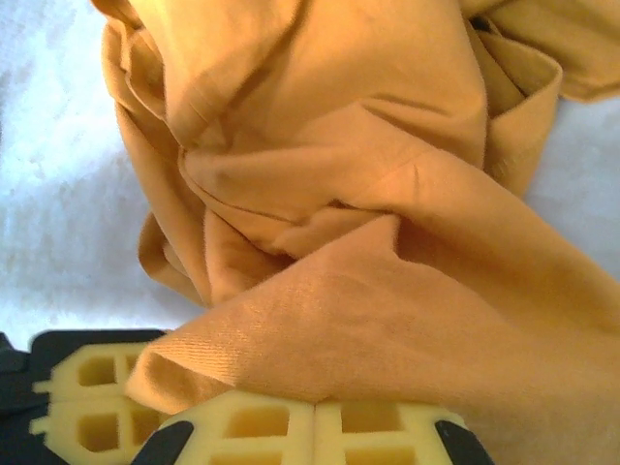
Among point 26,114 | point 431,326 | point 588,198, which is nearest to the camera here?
point 431,326

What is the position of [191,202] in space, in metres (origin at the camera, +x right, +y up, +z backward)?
(-0.059, 0.017, -0.189)

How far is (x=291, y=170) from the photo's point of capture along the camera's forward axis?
14.1cm

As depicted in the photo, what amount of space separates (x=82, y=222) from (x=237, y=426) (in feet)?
1.110

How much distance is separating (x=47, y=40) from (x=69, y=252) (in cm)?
29.2

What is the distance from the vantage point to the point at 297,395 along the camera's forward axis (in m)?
0.072

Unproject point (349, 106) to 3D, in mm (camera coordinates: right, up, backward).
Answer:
(14, 46, -135)

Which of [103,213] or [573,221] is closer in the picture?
[573,221]

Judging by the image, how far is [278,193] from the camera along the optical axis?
146mm

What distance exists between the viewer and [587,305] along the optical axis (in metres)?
0.113

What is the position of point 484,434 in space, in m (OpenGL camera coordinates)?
(0.036, -0.041, -0.078)

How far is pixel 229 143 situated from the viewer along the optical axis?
0.152 meters

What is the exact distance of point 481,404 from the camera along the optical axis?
77mm

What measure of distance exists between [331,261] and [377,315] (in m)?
0.018

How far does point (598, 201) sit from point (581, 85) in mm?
46

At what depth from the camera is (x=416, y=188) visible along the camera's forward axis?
122mm

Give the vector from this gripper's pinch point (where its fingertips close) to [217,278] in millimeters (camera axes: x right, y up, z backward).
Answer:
(-36, 19, -52)

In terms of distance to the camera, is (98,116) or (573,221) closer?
(573,221)

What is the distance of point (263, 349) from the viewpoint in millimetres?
75

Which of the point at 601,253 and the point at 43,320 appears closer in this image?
the point at 601,253

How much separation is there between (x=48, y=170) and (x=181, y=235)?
315 millimetres

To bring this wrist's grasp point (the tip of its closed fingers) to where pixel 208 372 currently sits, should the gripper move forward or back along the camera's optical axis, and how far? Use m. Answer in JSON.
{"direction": "back", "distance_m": 0.017}

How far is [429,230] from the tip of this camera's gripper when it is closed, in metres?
0.062

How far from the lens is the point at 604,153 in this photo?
145mm

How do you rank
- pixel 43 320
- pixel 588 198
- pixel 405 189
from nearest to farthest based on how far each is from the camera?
1. pixel 405 189
2. pixel 588 198
3. pixel 43 320

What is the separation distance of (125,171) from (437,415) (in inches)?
12.67

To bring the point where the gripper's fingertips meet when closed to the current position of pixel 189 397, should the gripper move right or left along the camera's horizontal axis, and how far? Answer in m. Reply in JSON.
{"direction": "left", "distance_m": 0.029}
